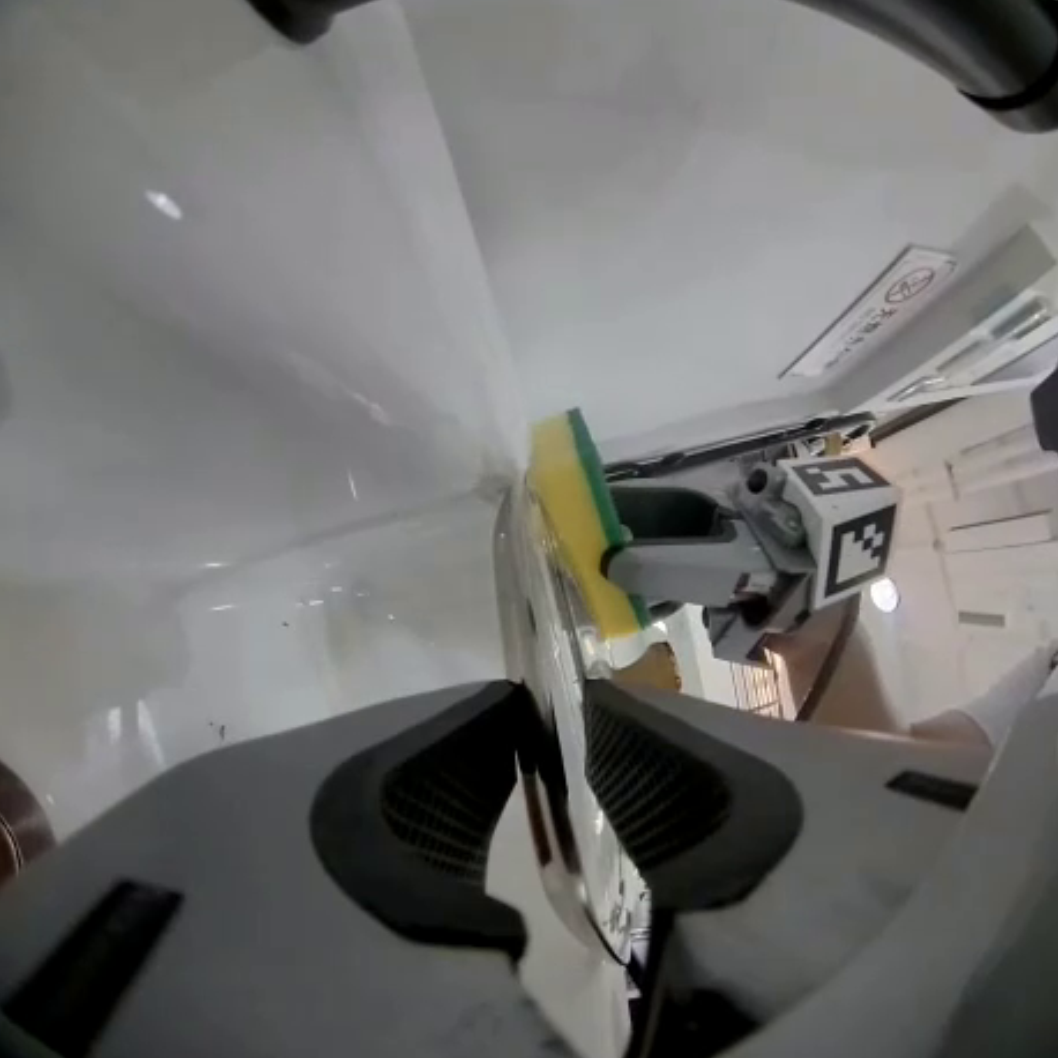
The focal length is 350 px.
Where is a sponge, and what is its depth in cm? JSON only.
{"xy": [569, 481], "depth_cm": 17.9}
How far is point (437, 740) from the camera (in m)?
0.065
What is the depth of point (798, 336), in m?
0.310
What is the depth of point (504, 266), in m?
0.175
